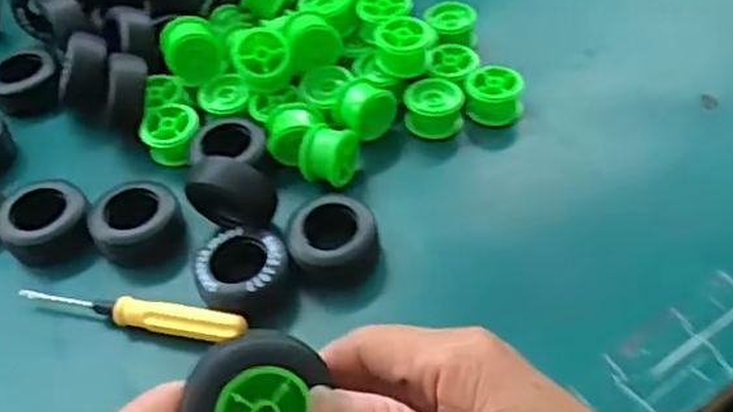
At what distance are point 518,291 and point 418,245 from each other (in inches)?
2.54

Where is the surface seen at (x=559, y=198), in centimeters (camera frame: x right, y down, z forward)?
(11.2, -0.4, 43.7)

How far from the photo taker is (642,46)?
516 millimetres

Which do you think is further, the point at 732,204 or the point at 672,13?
the point at 672,13

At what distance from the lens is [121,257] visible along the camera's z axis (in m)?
0.434

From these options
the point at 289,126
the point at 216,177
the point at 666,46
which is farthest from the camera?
the point at 666,46

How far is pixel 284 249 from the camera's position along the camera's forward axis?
0.401 m

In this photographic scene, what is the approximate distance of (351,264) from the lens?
400 mm

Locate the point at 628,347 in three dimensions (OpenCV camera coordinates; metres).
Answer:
(0.127, 0.068, 0.360)

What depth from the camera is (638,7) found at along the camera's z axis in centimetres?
54.6

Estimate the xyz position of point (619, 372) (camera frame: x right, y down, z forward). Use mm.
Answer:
(120, 79, 351)

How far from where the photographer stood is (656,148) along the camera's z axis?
453 millimetres

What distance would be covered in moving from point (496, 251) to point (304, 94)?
0.155 m

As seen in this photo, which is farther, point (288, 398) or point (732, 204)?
point (732, 204)

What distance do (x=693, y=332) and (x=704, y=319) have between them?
10 millimetres

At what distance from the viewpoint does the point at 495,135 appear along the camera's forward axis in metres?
0.473

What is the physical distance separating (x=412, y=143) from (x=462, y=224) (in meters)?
0.068

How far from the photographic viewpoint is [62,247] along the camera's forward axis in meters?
0.433

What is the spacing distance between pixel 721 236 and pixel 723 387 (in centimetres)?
10.1

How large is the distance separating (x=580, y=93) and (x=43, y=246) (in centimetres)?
33.4

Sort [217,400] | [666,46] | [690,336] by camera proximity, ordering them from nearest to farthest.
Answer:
1. [217,400]
2. [690,336]
3. [666,46]

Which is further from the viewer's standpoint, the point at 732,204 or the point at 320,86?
the point at 320,86

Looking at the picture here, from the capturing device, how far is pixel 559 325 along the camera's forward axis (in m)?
0.380
